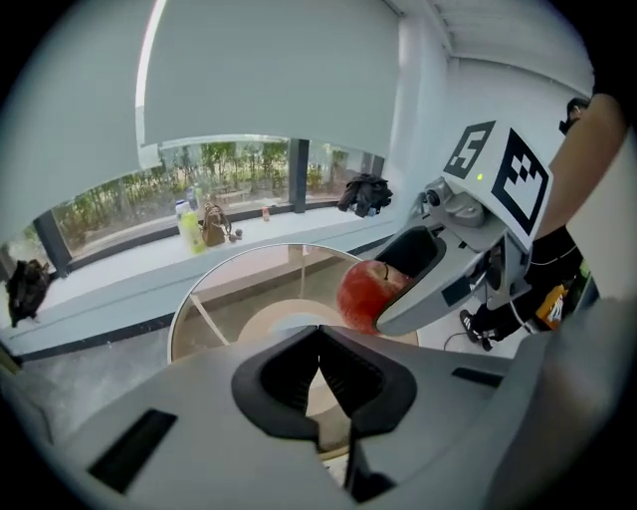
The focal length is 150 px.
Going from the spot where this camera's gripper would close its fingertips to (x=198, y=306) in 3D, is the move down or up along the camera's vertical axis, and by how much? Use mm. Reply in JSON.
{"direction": "down", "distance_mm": 110}

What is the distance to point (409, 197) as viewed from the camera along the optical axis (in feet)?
5.653

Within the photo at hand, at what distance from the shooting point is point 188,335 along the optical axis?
0.980 ft

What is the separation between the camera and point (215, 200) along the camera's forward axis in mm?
932

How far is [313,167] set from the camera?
4.042 feet

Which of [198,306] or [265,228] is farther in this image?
[265,228]

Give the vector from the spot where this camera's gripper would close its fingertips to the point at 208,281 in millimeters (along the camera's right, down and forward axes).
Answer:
(-385, 40, 331)

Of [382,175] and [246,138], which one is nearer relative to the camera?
[246,138]

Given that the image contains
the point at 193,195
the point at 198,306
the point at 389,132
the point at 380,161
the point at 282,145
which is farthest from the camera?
the point at 380,161

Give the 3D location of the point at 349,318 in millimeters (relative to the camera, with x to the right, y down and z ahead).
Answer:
(30, 63, 138)

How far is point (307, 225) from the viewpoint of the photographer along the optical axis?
3.425 ft

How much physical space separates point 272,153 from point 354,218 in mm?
858

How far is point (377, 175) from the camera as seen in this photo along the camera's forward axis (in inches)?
64.73

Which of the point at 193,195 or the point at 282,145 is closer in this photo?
the point at 193,195

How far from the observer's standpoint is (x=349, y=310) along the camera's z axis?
0.136 m

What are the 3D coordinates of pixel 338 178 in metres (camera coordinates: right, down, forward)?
(0.207, -0.789, 1.472)

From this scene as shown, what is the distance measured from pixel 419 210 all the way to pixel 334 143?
185.4 centimetres

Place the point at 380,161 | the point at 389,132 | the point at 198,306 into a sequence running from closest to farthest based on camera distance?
the point at 198,306
the point at 389,132
the point at 380,161

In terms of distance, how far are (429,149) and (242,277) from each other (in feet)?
8.045

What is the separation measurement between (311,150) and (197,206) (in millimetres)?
993

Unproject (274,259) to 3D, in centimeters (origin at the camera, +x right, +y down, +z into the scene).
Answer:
(-19.3, 2.4, 62.9)

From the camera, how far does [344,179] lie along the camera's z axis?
5.016 feet

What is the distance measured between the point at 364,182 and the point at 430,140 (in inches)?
46.31

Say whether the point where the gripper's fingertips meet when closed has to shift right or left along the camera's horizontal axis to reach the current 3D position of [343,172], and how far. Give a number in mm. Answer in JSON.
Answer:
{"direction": "right", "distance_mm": 253}

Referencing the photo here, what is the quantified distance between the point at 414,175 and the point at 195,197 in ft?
7.253

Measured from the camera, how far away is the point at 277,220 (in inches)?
41.72

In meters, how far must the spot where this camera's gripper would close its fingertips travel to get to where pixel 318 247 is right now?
0.566
